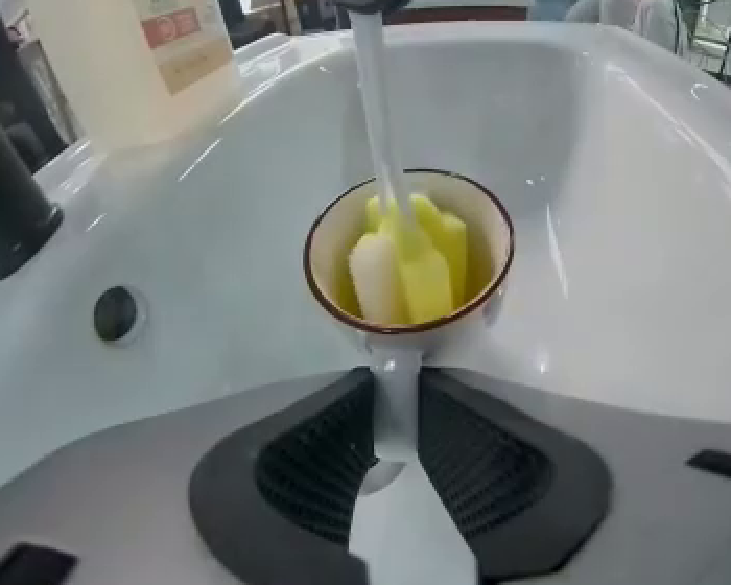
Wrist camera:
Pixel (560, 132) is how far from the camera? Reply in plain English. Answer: Seen from the camera, pixel (560, 132) lies at a depth of 20.8 cm.
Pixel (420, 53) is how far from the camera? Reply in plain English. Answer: Seen from the camera, pixel (420, 53) lies at a depth of 22.2 cm.
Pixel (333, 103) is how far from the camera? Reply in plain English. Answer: Seen from the camera, pixel (333, 103) lies at a depth of 23.0 cm.
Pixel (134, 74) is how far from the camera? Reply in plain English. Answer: Seen from the camera, pixel (134, 74) lies at a depth of 11.4 cm.
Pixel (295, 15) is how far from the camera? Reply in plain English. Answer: Seen from the camera, pixel (295, 15) lies at a depth of 247.7 cm.
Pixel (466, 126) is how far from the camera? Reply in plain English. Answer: Seen from the camera, pixel (466, 126) lies at a depth of 24.7 cm.
